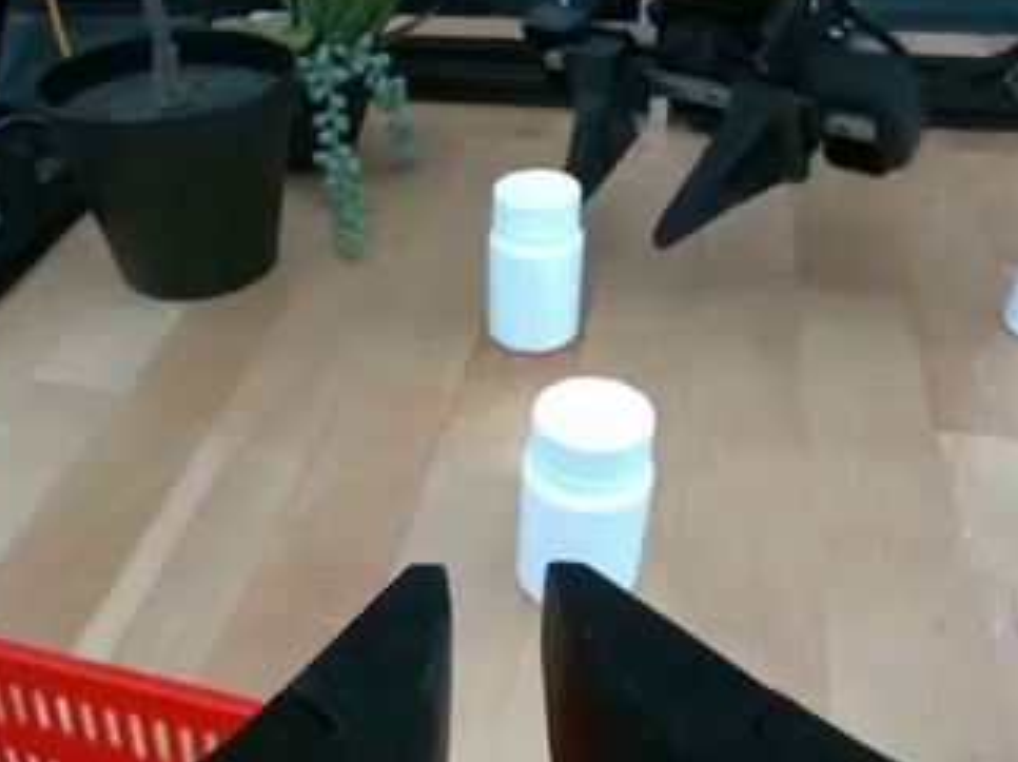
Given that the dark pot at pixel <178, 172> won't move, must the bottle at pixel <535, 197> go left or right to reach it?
Left
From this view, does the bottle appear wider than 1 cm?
Yes
